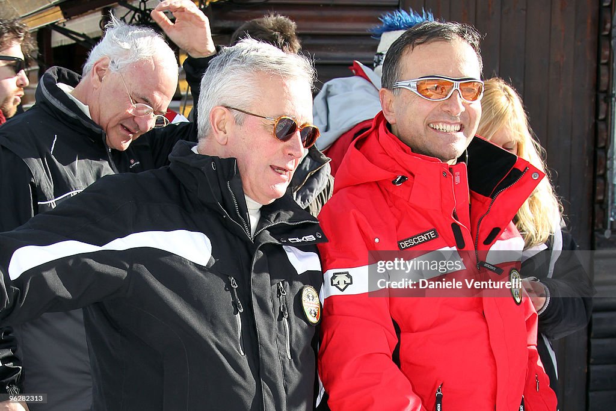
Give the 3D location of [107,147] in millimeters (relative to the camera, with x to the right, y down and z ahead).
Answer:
(-790, -228, 2418)

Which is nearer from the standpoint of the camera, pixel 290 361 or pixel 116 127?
pixel 290 361

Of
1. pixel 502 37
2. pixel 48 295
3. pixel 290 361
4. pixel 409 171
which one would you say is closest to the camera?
pixel 48 295

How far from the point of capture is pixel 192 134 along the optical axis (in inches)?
110

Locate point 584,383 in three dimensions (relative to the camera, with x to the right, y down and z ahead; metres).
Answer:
(2.09, 1.35, 4.63)

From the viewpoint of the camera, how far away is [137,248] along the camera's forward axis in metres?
1.55

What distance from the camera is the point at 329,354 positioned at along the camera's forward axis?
1.87 m

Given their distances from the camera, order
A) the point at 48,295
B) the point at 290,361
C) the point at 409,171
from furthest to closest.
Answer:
the point at 409,171, the point at 290,361, the point at 48,295

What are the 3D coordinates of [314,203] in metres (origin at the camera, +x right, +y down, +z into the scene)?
(0.03, -0.01, 2.72)

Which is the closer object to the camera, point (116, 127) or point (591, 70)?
point (116, 127)

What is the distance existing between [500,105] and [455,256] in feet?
3.75

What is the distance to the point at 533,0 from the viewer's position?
14.8 feet

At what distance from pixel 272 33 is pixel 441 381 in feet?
6.06

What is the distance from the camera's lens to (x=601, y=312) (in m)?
4.59

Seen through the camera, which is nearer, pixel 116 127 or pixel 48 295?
pixel 48 295

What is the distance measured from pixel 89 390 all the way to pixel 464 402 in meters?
1.33

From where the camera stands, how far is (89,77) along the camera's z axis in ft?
7.97

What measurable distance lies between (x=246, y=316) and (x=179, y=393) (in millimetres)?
259

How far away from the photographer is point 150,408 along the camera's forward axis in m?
1.58

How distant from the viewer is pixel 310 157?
2482 millimetres

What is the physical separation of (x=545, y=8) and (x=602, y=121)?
0.94 meters

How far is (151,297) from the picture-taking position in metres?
1.54

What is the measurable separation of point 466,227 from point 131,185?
3.69 ft
